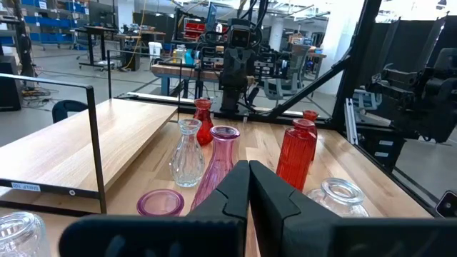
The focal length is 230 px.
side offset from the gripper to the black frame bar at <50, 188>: left: 23.9cm
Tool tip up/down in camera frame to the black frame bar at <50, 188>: down
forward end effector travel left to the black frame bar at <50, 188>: 15.0cm
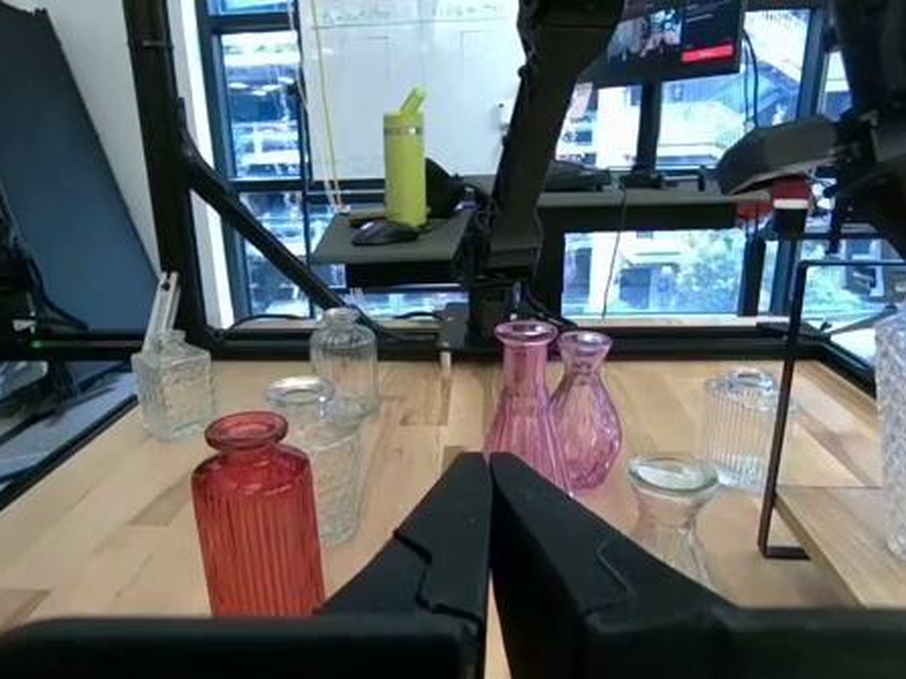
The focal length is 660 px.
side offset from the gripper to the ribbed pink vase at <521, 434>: right: 4.2cm
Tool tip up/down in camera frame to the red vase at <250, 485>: down
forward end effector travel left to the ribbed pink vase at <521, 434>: 25.0cm
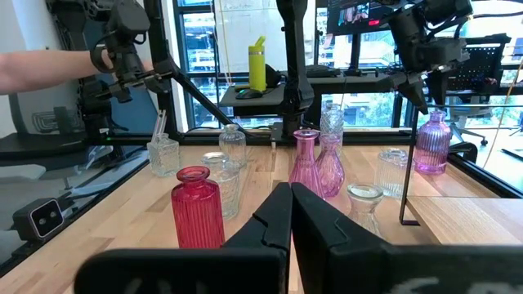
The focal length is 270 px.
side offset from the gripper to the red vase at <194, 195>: left: 8.6cm
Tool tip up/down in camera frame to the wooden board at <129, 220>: down
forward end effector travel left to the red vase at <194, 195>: 14.3cm
